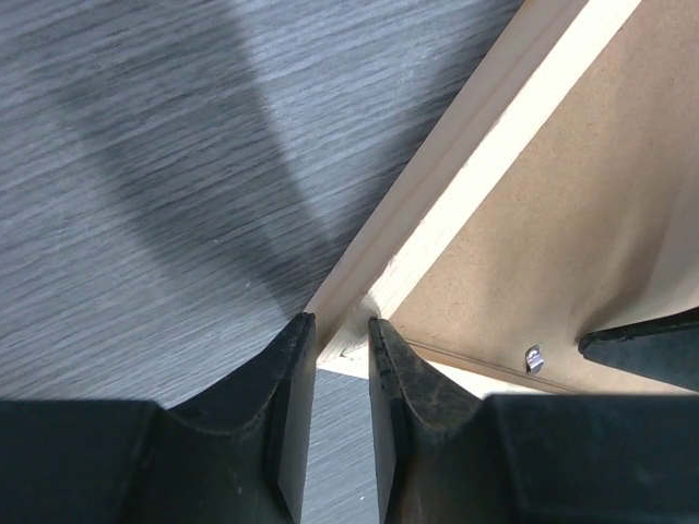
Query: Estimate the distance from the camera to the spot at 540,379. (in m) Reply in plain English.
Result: Looking through the camera, the spot at 540,379 is about 0.233 m away.
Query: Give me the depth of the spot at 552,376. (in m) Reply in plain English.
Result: The spot at 552,376 sits 0.235 m from the camera.
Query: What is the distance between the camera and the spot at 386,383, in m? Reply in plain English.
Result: In camera coordinates, the spot at 386,383 has a depth of 0.090 m.
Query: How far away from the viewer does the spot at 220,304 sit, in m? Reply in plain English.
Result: Seen from the camera, the spot at 220,304 lies at a depth of 0.148 m.
